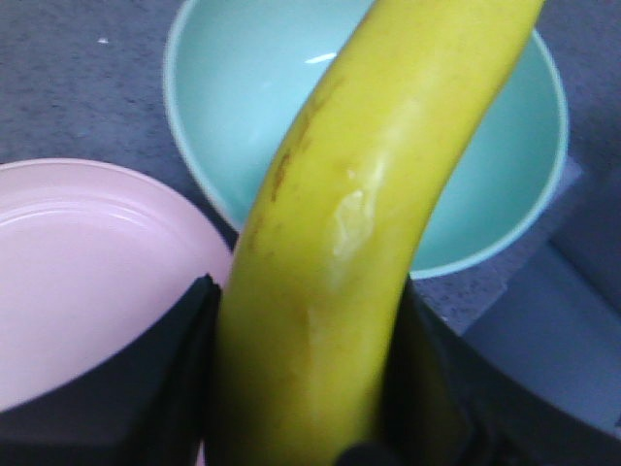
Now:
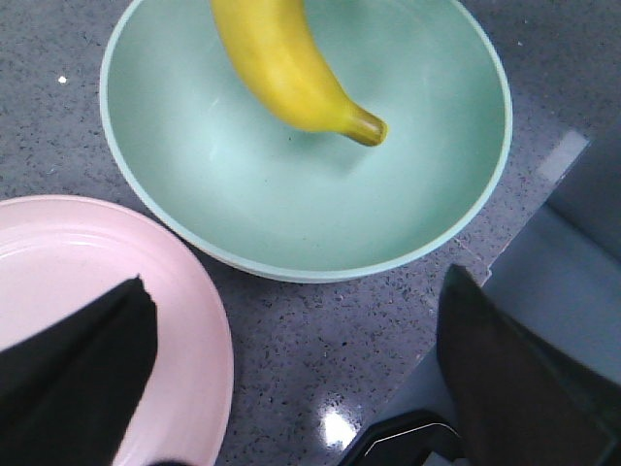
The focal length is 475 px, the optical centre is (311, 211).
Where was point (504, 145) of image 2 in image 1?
[556, 174]
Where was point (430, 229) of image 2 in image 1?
[470, 248]
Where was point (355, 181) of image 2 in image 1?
hidden
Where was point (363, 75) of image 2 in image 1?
hidden
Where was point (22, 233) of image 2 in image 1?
[47, 193]
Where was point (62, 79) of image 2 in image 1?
[103, 40]
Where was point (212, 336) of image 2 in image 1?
hidden
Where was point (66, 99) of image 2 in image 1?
[105, 62]
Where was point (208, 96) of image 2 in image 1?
[252, 80]
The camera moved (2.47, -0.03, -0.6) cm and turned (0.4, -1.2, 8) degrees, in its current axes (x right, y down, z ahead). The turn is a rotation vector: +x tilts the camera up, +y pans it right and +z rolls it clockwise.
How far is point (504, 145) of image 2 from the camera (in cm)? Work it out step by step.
Same point in image 1: (556, 174)
Lens distortion: small
Corrected for the turn = (556, 174) rotated by (-0.4, 1.2, -8) degrees = (561, 142)
Parallax in x = 561 - 504 = 57 px
Pixels from centre = 561 - 311 = 250 px
Depth = (focal length * move right - pixels from centre * move ahead) / parallax = (475 * 2.47 - 250 * (-0.6)) / 57 = (1173.25 - (-150)) / 57 = 1323.25 / 57 = 23.2 cm
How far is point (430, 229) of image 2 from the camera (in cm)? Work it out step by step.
Same point in image 1: (470, 248)
Lens distortion: small
Corrected for the turn = (470, 248) rotated by (-0.4, 1.2, -8) degrees = (485, 228)
Parallax in x = 485 - 430 = 55 px
Pixels from centre = 485 - 311 = 174 px
Depth = (focal length * move right - pixels from centre * move ahead) / parallax = (475 * 2.47 - 174 * (-0.6)) / 55 = (1173.25 - (-104.4)) / 55 = 1277.65 / 55 = 23.2 cm
